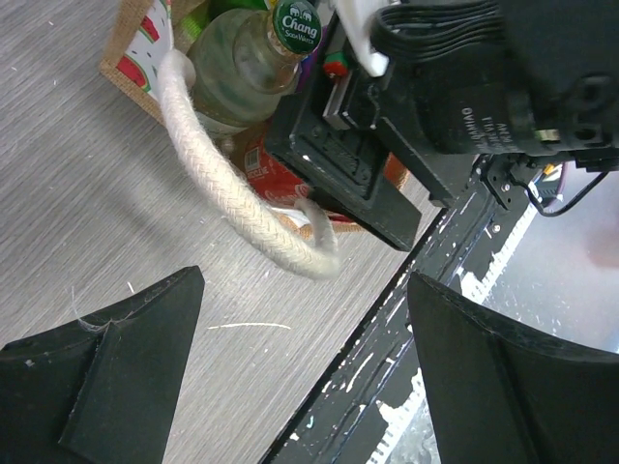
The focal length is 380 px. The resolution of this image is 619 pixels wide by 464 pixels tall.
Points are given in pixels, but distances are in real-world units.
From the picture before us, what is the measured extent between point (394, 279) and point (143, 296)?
353mm

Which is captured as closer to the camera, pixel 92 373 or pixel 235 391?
pixel 92 373

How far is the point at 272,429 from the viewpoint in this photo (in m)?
0.36

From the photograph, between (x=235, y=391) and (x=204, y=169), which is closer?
(x=204, y=169)

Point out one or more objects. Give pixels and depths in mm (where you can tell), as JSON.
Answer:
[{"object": "green cap", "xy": [295, 25], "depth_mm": 176}, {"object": "cream rope handle", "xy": [227, 203]}]

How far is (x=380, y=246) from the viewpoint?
0.42 meters

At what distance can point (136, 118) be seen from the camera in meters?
0.30

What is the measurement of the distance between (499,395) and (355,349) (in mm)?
340

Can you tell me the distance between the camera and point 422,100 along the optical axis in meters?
0.14

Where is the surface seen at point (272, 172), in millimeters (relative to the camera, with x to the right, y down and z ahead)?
(-26, -42, 265)

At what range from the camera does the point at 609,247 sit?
628mm

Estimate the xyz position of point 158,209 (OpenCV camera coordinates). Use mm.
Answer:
(-124, -20, 311)

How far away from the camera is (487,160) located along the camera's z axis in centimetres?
48.9

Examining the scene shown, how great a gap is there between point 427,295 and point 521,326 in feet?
0.12

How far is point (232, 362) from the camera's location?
0.34 meters

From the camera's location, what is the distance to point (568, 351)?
0.238 ft

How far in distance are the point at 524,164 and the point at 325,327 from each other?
13.91 inches

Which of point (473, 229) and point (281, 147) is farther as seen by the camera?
point (473, 229)
